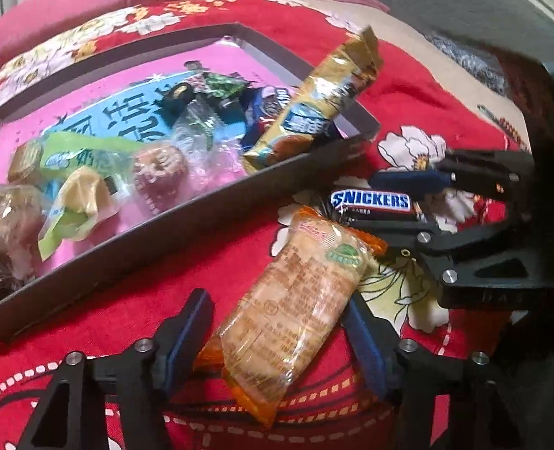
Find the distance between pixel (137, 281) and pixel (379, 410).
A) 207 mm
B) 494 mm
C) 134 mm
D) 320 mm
C) 134 mm
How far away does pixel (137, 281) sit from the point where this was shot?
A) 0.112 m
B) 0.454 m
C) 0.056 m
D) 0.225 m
A) 0.112 m
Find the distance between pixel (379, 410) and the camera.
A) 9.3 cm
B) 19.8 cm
A) 9.3 cm
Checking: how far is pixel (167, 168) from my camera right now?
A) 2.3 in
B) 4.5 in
B) 4.5 in
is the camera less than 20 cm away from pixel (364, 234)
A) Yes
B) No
A) Yes
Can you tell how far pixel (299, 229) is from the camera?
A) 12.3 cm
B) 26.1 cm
A) 12.3 cm
